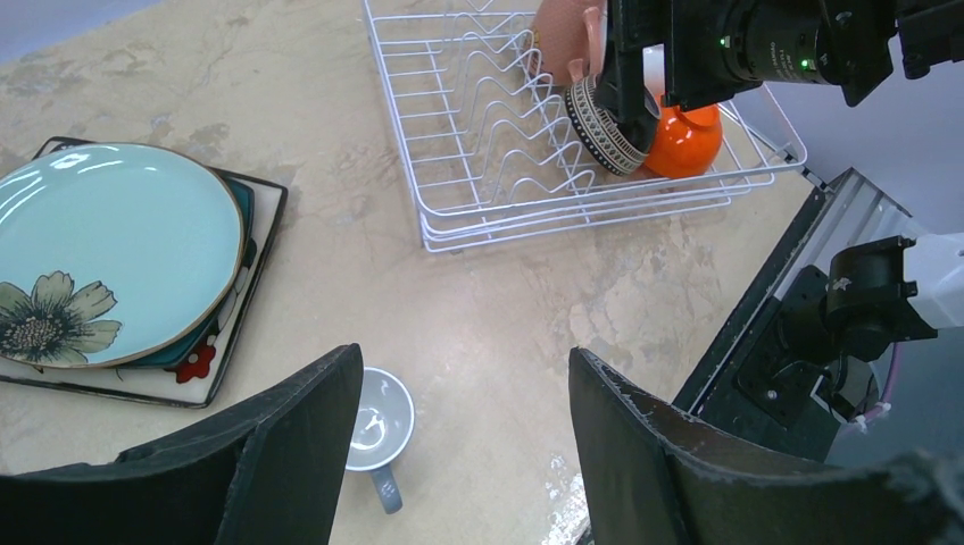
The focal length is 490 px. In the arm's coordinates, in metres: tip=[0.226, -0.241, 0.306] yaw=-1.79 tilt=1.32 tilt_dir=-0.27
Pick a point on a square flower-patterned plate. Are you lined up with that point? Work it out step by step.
Square flower-patterned plate: pixel (182, 386)
Going straight down, the gripper lands at: (411, 462)
Offset right in the image ≈ -0.182 m
Offset up in the image ≈ 0.048 m
Image right, in the arm's axes = (cos(yaw), sin(yaw)) = (cos(-1.79), sin(-1.79)) = (-0.217, -0.976)
Image up, in the arm's axes = (-sin(yaw), cos(yaw)) = (0.976, -0.217)
Move = offset right * image right + offset up * image up = -0.182 * (-0.217, -0.976) + 0.048 * (0.976, -0.217) = (0.086, 0.167) m
Target = tip + move = (0.226, -0.241) + (0.086, 0.167) = (0.312, -0.074) m
Distance to move = sqrt(0.086^2 + 0.167^2) = 0.188 m
Lined up (within 0.02 m)? 0.188 >= 0.02, so no
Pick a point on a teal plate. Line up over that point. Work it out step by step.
Teal plate: pixel (118, 212)
Going straight down, the gripper lands at: (411, 462)
Offset right in the image ≈ -0.259 m
Offset up in the image ≈ 0.184 m
Image right, in the arm's axes = (cos(yaw), sin(yaw)) = (cos(-1.79), sin(-1.79)) = (-0.217, -0.976)
Image up, in the arm's axes = (-sin(yaw), cos(yaw)) = (0.976, -0.217)
Move = offset right * image right + offset up * image up = -0.259 * (-0.217, -0.976) + 0.184 * (0.976, -0.217) = (0.236, 0.213) m
Target = tip + move = (0.226, -0.241) + (0.236, 0.213) = (0.462, -0.028) m
Distance to move = sqrt(0.236^2 + 0.213^2) = 0.318 m
Lined up already (within 0.02 m)? 0.318 >= 0.02, so no
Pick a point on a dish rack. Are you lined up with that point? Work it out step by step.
Dish rack: pixel (504, 175)
Going straight down, the gripper lands at: (411, 462)
Offset right in the image ≈ 0.081 m
Offset up in the image ≈ 0.301 m
Image right, in the arm's axes = (cos(yaw), sin(yaw)) = (cos(-1.79), sin(-1.79)) = (-0.217, -0.976)
Image up, in the arm's axes = (-sin(yaw), cos(yaw)) = (0.976, -0.217)
Move = offset right * image right + offset up * image up = 0.081 * (-0.217, -0.976) + 0.301 * (0.976, -0.217) = (0.276, -0.144) m
Target = tip + move = (0.226, -0.241) + (0.276, -0.144) = (0.502, -0.385) m
Distance to move = sqrt(0.276^2 + (-0.144)^2) = 0.311 m
Lined up (within 0.02 m)? 0.311 >= 0.02, so no
